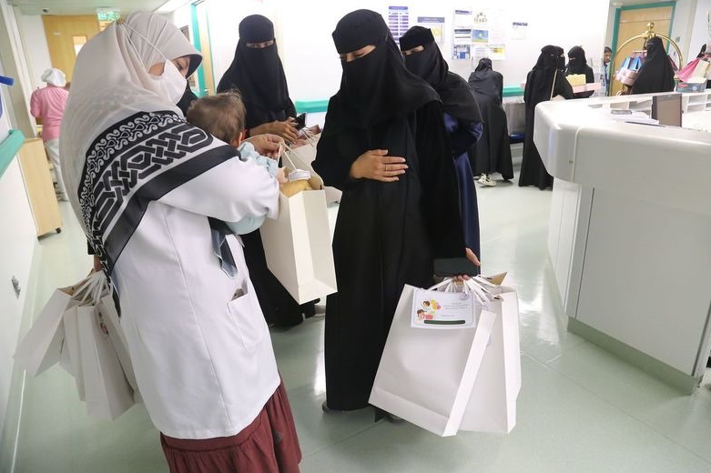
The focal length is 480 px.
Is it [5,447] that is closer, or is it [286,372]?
[5,447]

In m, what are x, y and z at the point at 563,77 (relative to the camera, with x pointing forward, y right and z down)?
(5.07, 2.23, -1.70)

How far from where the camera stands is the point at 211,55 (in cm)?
562

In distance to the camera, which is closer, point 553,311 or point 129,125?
point 129,125

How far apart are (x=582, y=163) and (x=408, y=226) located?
3.13ft

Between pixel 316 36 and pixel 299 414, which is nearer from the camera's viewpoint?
pixel 299 414

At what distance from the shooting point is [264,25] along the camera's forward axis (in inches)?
92.6

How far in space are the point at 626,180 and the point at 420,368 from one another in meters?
1.15

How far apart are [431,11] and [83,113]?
210 inches

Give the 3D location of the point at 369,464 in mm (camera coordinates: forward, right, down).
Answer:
(1649, 47, 790)

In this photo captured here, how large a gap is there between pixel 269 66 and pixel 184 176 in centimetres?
164

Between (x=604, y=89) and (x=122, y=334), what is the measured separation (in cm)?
825

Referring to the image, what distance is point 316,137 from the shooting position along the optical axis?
1970 millimetres

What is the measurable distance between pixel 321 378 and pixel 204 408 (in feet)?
3.53

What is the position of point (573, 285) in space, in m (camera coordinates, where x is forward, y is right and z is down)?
(2.35, 1.08, 0.24)

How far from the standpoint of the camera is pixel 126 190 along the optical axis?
0.93 meters

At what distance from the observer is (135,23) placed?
1.14m

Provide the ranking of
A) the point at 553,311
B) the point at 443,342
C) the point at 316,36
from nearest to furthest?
the point at 443,342 → the point at 553,311 → the point at 316,36

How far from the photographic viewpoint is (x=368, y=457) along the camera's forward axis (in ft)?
5.52

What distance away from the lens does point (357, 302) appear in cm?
169

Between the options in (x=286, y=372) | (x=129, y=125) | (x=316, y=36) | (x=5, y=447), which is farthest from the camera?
(x=316, y=36)

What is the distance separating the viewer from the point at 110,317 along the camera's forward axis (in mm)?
1331

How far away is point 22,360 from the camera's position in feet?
4.33
